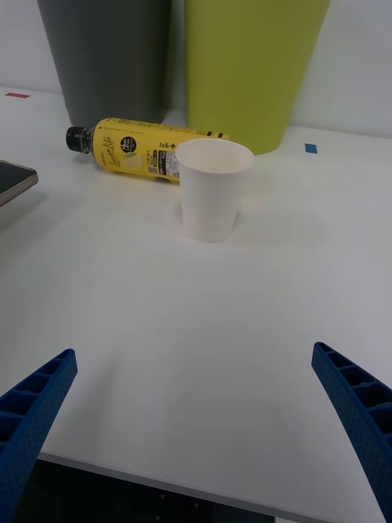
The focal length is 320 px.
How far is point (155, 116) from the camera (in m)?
0.53
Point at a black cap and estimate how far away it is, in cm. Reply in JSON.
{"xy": [73, 139], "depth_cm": 40.2}
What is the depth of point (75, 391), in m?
0.20
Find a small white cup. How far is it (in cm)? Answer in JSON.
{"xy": [211, 181], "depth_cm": 26.8}
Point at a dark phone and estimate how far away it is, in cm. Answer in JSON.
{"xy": [12, 181], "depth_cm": 31.3}
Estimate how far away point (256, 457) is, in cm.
18.4
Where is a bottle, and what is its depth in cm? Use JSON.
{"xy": [112, 144], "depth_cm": 37.8}
